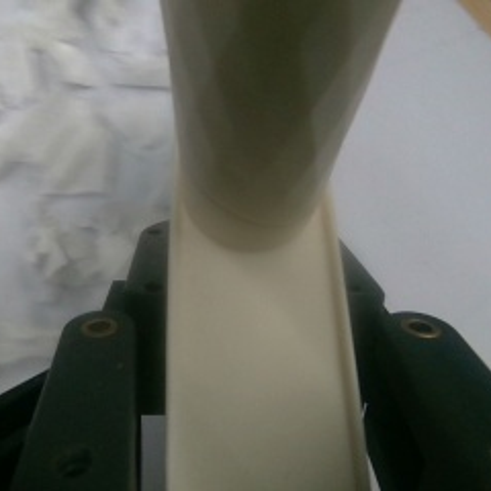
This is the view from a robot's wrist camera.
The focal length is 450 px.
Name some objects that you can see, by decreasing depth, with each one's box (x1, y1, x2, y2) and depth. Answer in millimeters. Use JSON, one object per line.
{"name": "white paper scrap", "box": [108, 53, 170, 88], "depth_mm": 179}
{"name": "white paper scrap", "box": [49, 41, 102, 86], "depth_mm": 172}
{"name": "white paper scrap", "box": [39, 100, 113, 194], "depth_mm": 155}
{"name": "white paper scrap", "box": [31, 200, 166, 291], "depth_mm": 143}

